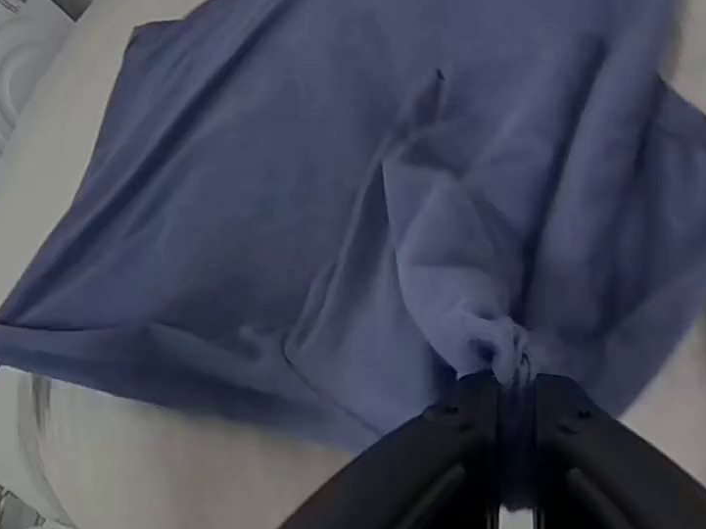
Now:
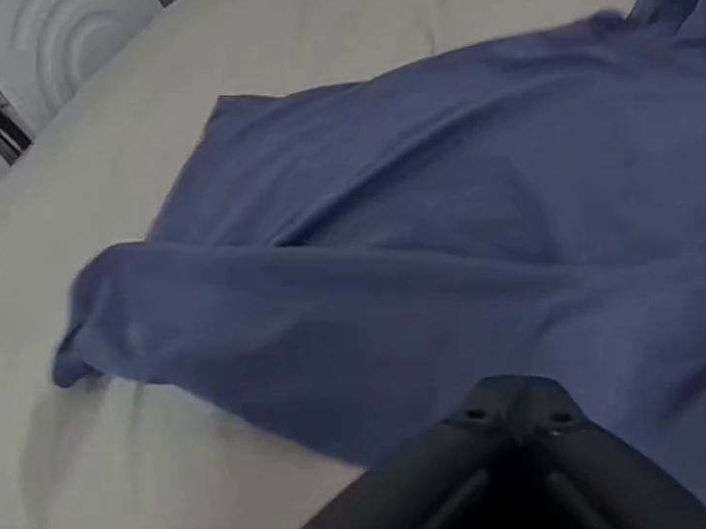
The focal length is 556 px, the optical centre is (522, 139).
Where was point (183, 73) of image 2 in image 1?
[100, 59]
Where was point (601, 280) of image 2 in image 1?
[424, 51]
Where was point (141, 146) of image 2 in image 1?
[74, 130]
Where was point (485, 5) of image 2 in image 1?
out of view
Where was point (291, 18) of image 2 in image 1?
out of view
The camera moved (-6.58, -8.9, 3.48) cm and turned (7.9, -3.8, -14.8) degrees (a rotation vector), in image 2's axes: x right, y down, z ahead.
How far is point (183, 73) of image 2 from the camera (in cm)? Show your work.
Same point in image 1: (100, 59)
Lens distortion: too large to triangulate
Estimated depth ≈ 76.8 cm
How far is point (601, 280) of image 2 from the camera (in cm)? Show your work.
Same point in image 1: (424, 51)
Lens distortion: small
Without the rotation = (424, 51) rotated by (-7.9, 3.8, 14.8) degrees = (478, 111)
Shift in y = 111 - 280 = -169 px
Pixels from centre = 111 - 139 = -28 px
Depth = (focal length × move down - pixels from centre × move ahead) / shift = (556 × (-8.9) - (-28) × 3.48) / (-169) = (-4948.4 - (-97.44)) / (-169) = -4850.96 / (-169) = 28.7 cm
